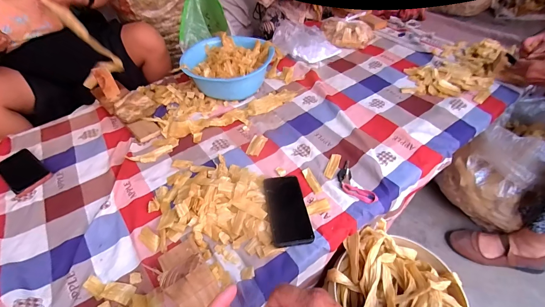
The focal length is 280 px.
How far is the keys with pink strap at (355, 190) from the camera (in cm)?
61.2
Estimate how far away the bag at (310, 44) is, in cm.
103.5
